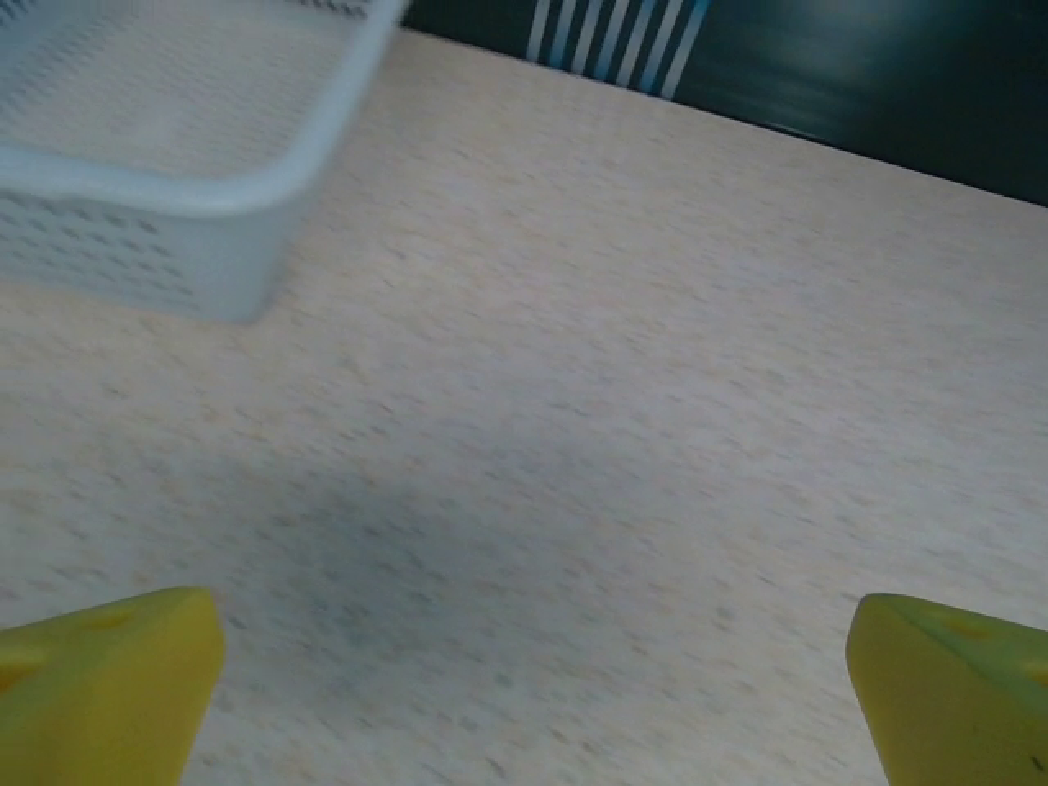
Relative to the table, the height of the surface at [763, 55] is 49 millimeters.
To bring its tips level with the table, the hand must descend 143 millimeters.
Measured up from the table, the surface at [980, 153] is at 25 millimeters.
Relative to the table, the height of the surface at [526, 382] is 0 millimeters.
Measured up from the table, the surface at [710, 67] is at 30 millimeters.
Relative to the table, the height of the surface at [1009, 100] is 66 millimeters.
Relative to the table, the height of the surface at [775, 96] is 23 millimeters.
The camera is 236 millimeters above the table.
